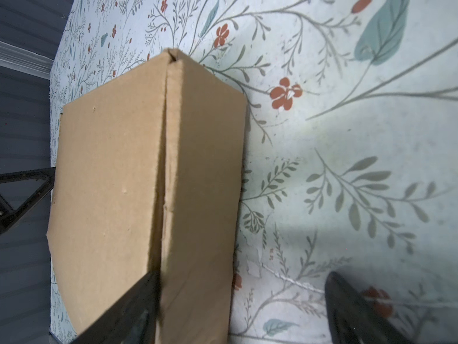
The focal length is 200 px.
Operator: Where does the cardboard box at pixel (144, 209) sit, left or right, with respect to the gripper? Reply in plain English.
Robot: I'm going with left.
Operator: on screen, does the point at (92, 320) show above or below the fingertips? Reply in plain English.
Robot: The point at (92, 320) appears below the fingertips in the frame.
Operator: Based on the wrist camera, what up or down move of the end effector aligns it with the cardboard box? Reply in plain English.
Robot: Approximately 3 cm up.
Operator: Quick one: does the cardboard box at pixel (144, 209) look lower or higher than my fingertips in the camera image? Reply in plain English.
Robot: In the camera image, the cardboard box at pixel (144, 209) appears higher than the fingertips.
